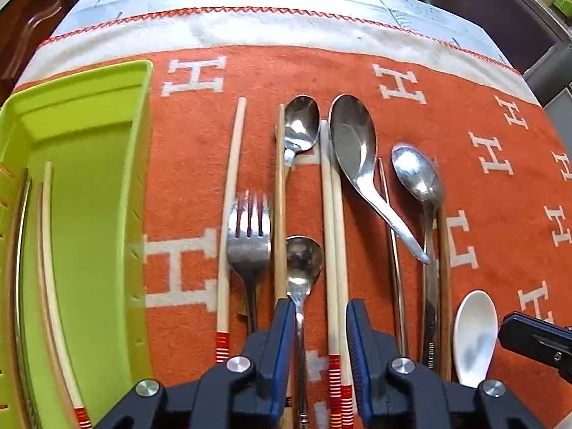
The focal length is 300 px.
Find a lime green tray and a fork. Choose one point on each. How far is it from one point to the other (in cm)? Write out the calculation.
Lime green tray: pixel (88, 124), depth ≈ 14.9 cm
Fork: pixel (247, 225), depth ≈ 14.7 cm
Difference across the image ≈ 13.8 cm
Depth difference = 14.9 - 14.7 = 0.2 cm
Distance = sqrt(difference across the image^2 + depth difference^2) = sqrt(13.8^2 + 0.2^2) = 13.8 cm
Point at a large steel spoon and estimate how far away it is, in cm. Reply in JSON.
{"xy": [350, 126], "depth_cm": 19.5}
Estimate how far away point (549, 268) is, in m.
0.22
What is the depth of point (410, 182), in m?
0.19
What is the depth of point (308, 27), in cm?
24.2
